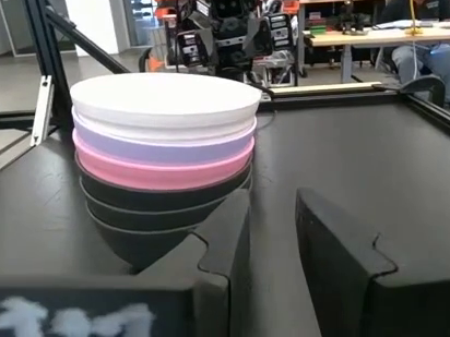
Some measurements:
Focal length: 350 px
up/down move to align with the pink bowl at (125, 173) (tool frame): 0.049m down
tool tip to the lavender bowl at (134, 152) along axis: 0.122m
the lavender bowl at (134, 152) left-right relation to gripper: left
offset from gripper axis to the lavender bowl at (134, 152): 0.078m to the left and 0.032m down
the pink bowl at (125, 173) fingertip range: 0.161m
